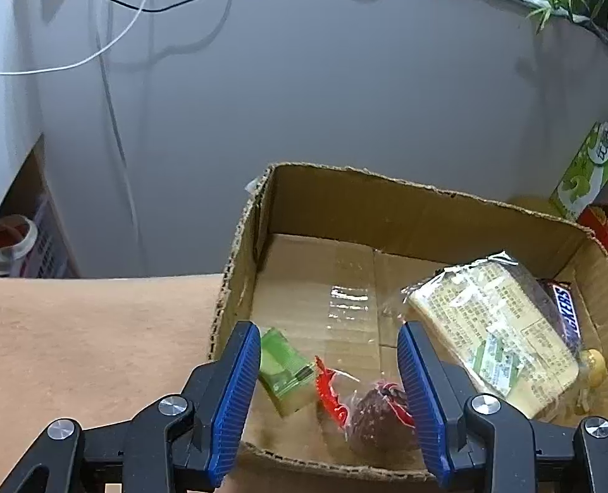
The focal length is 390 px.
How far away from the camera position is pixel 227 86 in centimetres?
54.4

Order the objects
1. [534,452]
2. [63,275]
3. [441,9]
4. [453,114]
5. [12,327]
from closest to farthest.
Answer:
[534,452]
[12,327]
[441,9]
[453,114]
[63,275]

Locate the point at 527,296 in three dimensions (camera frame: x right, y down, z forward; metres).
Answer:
(0.140, 0.033, 0.215)

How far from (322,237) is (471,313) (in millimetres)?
115

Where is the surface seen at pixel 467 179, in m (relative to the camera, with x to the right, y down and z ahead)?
(0.339, -0.139, 0.753)

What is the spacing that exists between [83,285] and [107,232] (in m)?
0.555

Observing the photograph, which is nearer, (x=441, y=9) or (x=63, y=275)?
(x=441, y=9)

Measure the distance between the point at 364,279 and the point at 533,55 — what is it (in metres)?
0.595

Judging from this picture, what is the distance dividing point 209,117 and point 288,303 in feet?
1.437

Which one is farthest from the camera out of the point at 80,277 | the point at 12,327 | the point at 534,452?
the point at 80,277

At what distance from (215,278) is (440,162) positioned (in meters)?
0.589

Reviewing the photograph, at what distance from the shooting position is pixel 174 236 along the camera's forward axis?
29.49 inches

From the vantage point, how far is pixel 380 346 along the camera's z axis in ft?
0.735

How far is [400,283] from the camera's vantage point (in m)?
0.262

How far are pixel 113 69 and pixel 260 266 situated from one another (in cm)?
44.4

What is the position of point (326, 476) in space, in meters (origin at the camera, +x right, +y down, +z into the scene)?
(0.009, 0.118, 0.174)

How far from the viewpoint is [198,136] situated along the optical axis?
600 millimetres

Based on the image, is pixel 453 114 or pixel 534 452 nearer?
pixel 534 452

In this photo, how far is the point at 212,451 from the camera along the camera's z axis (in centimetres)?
7.2

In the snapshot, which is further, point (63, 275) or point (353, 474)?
point (63, 275)

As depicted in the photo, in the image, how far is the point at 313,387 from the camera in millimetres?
189

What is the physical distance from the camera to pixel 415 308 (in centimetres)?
21.8

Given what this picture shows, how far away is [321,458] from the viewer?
0.174 meters
